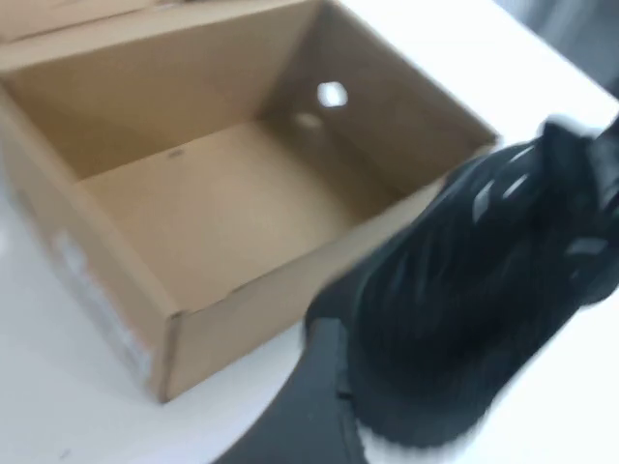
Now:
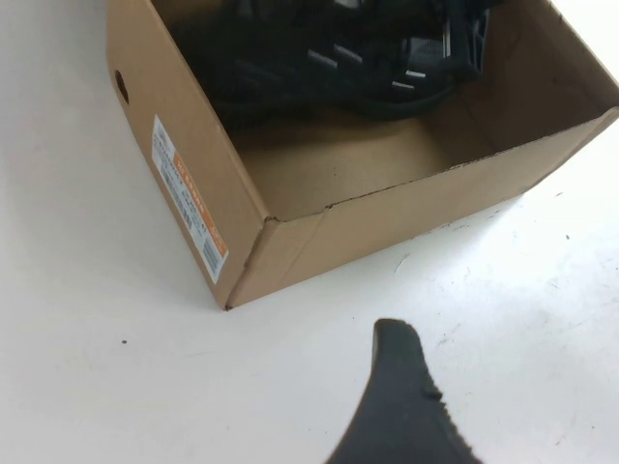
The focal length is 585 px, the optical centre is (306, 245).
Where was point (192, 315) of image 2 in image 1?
[129, 415]
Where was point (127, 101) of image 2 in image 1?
[33, 214]
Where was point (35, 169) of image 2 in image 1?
out of view
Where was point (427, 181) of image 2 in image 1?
[326, 246]
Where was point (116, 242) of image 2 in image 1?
[41, 356]
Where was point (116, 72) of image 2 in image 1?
[18, 191]
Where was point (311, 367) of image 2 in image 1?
hidden
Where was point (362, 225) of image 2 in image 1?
[277, 296]
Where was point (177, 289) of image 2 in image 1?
[110, 392]
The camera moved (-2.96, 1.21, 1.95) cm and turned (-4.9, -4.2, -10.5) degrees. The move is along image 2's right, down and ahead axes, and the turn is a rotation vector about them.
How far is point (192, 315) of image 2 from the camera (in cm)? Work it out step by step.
Match in image 1: (129, 415)
Lens distortion: small
Without the rotation = (129, 415) rotated by (4.9, 4.2, 10.5) degrees = (155, 330)
Shift in x = 155 - 192 = -37 px
Pixels from centre = 155 - 306 = -151 px
Depth = (focal length · move right - pixels from centre · move ahead) / shift = (585 · (-2.96) - (-151) · 1.95) / (-37) = (-1731.6 - (-294.45)) / (-37) = -1437.15 / (-37) = 38.8 cm
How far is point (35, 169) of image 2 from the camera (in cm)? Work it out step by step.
Match in image 1: out of view, so can't triangulate
Depth by eye ≈ 41.3 cm
